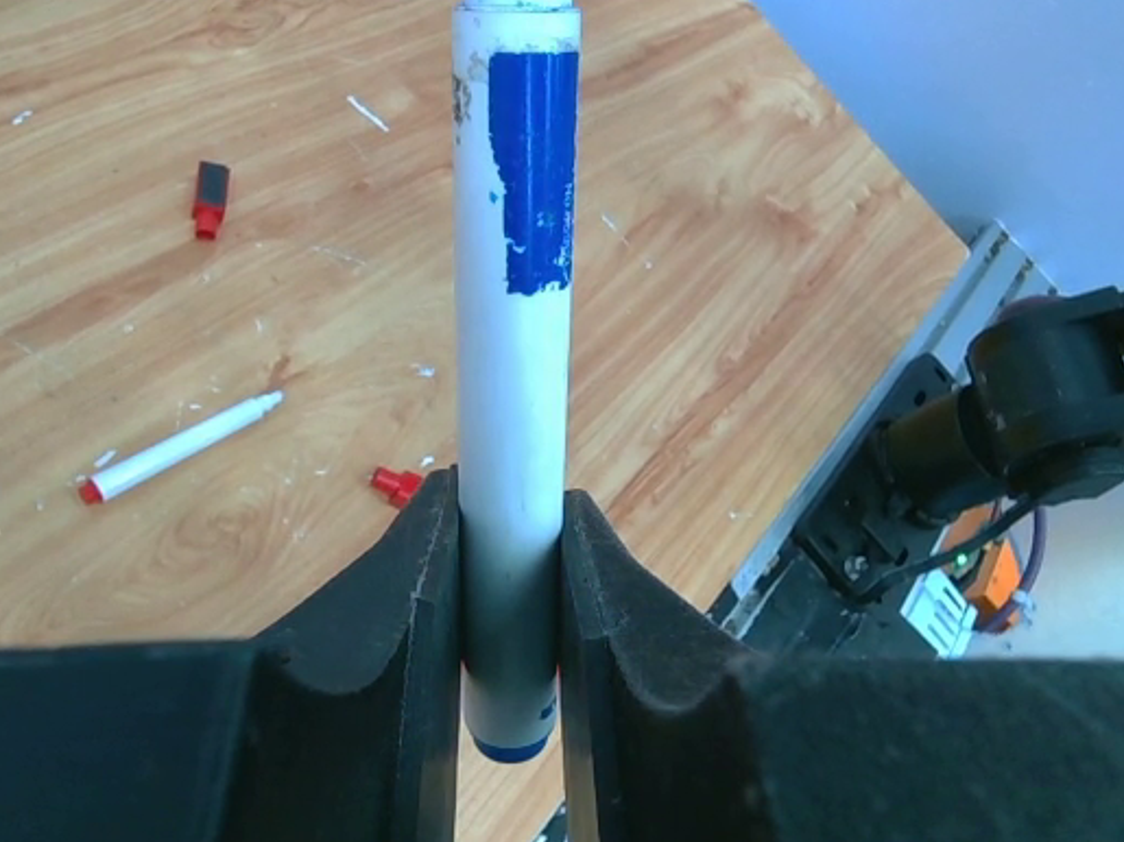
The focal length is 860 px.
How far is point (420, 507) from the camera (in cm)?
12.8
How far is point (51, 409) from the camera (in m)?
0.305
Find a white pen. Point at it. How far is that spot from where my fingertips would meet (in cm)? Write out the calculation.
Where the fingertips would meet: at (513, 500), depth: about 14.9 cm
White pen: at (134, 472), depth: about 30.1 cm
Forward = object depth - fingertip depth = 30.1 - 14.9 = 15.2 cm
Right of the fingertips: about -13.5 cm
Down from the fingertips: about 0.9 cm
Distance = sqrt(forward^2 + right^2 + down^2) = sqrt(15.2^2 + (-13.5)^2 + 0.9^2) = 20.3 cm
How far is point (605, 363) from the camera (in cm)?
43.5
